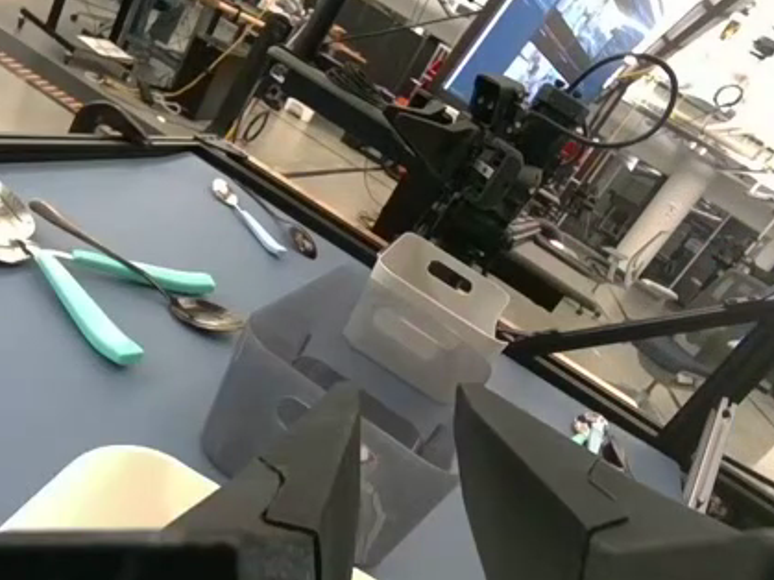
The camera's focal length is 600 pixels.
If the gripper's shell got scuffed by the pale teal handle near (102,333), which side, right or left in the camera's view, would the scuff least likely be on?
right
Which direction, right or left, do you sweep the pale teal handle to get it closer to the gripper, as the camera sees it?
right
